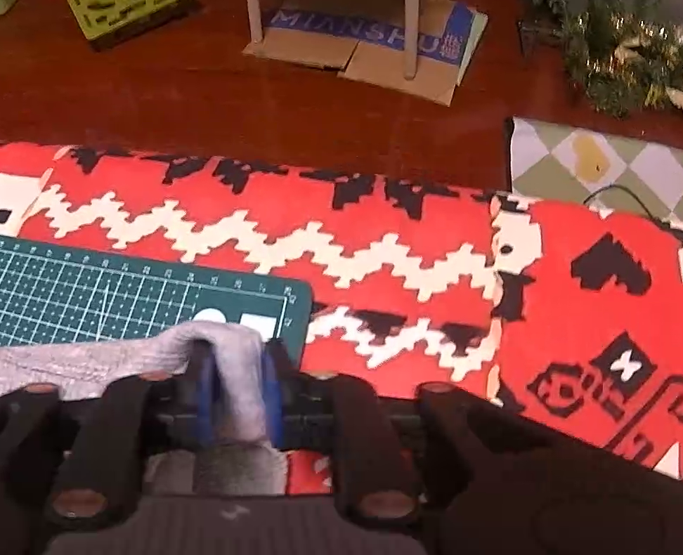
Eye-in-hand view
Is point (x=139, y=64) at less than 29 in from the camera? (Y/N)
N
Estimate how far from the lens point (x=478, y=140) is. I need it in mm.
Looks like 943 mm.
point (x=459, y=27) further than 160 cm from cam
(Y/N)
N
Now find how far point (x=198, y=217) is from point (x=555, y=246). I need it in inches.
Somewhere around 6.3 in.
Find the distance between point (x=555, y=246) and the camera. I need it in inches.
About 8.7 in.
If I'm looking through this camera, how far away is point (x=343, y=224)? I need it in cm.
22.5 cm, roughly.
